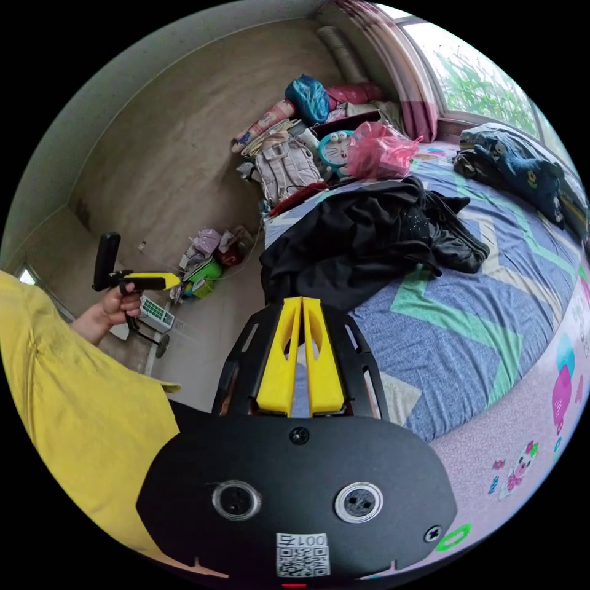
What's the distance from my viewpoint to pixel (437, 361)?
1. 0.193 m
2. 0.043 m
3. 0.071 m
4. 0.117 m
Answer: 1
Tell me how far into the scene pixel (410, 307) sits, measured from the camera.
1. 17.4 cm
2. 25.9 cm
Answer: 2
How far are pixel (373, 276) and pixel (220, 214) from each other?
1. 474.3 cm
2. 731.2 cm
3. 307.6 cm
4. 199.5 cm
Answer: 4
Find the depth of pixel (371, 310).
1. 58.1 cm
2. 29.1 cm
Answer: 2
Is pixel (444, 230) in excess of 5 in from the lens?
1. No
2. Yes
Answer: 2
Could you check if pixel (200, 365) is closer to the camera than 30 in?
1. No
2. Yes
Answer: 1
